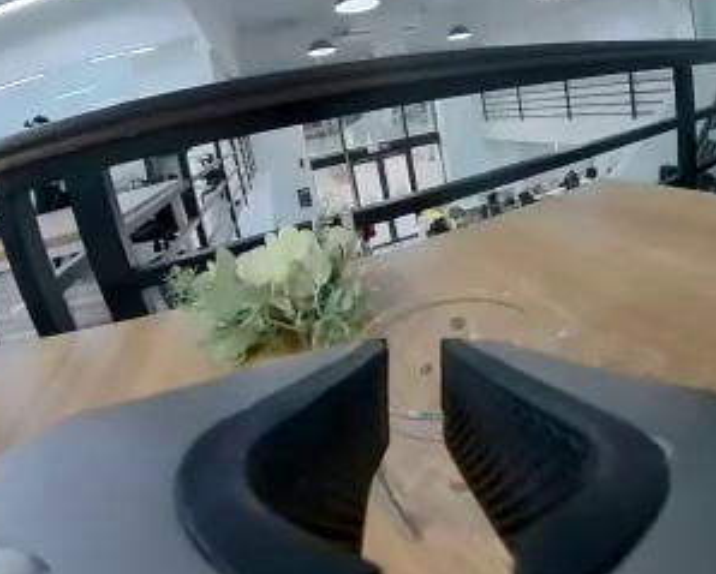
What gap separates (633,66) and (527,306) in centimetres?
75.5

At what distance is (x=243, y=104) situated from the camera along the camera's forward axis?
1.490ft

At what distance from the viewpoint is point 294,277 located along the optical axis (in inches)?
12.73

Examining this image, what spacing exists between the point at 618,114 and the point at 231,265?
271.58 inches

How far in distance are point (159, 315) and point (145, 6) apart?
517.3 centimetres

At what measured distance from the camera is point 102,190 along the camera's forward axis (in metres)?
0.471

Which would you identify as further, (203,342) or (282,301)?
(203,342)

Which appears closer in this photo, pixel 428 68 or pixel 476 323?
pixel 476 323

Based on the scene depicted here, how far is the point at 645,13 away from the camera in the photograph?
354.3 centimetres

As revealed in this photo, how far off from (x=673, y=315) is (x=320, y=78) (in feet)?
1.676

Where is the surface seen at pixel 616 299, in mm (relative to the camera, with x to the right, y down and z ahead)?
(221, 23, 276)

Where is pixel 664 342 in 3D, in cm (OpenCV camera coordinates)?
(21.6, 5.5, 21.7)

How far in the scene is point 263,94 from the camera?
454 millimetres

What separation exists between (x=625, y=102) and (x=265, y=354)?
684.9 cm

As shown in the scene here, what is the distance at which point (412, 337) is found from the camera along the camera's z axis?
0.316 metres

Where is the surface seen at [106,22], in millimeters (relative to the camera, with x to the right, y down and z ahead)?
(-3379, -3003, 3418)

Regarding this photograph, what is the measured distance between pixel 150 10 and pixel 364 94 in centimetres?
507.7

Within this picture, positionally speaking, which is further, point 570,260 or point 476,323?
point 570,260

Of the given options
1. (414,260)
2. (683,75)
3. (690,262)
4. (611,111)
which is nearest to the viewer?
(690,262)

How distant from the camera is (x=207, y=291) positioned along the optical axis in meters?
0.341

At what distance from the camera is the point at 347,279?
0.332 m

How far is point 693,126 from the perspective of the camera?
0.714 meters

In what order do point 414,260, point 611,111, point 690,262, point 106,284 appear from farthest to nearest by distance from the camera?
point 611,111
point 106,284
point 414,260
point 690,262
